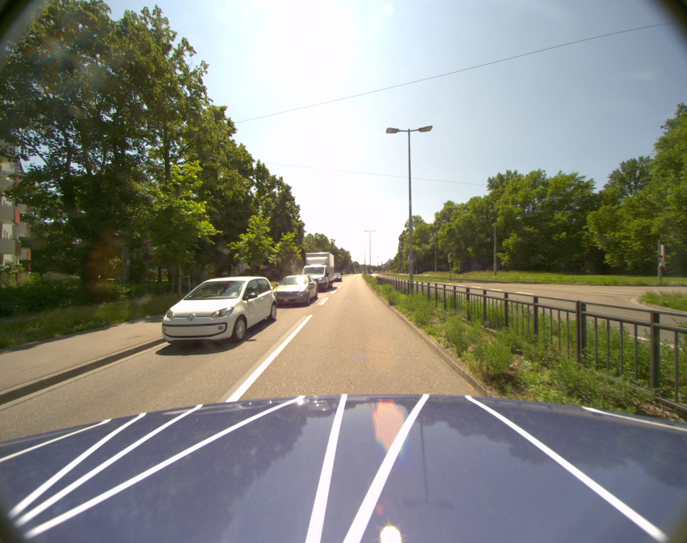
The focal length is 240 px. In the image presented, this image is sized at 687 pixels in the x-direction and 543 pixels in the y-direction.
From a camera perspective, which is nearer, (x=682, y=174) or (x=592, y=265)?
(x=682, y=174)

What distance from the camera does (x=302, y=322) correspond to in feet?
26.2

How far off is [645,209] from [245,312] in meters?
54.4

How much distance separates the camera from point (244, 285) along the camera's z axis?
20.9 ft

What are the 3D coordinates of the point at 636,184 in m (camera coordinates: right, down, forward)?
(75.49, -23.12, 62.39)

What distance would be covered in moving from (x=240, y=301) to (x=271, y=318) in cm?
207

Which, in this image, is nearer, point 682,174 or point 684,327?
point 684,327

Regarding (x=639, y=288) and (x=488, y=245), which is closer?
(x=639, y=288)

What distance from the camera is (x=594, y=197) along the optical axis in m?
49.7

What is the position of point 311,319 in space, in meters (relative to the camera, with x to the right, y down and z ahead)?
(-1.17, 1.60, 8.50)

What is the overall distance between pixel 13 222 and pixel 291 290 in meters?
26.2

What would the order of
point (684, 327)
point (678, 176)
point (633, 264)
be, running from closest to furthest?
1. point (684, 327)
2. point (678, 176)
3. point (633, 264)

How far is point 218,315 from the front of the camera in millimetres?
5141

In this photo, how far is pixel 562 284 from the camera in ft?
74.6

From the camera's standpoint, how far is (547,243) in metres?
49.0

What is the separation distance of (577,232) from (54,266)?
4201 inches

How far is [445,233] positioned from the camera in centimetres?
6709

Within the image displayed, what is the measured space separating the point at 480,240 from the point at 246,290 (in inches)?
2513

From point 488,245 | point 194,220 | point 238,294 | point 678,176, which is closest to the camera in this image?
point 238,294

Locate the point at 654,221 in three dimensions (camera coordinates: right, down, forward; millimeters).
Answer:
(40064, -6837, 31275)

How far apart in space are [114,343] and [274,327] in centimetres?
369

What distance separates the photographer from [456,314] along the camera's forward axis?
6.70 m

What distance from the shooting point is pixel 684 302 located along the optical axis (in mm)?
9201
